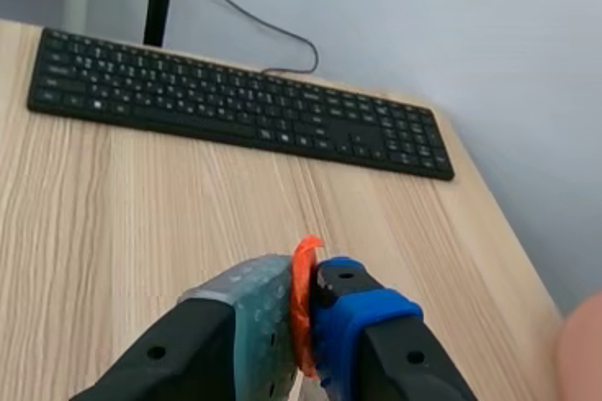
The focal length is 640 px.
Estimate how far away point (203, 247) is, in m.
0.499
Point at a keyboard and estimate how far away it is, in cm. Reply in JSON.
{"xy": [92, 81], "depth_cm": 57.1}
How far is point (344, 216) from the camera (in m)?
0.588
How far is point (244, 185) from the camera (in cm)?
56.8
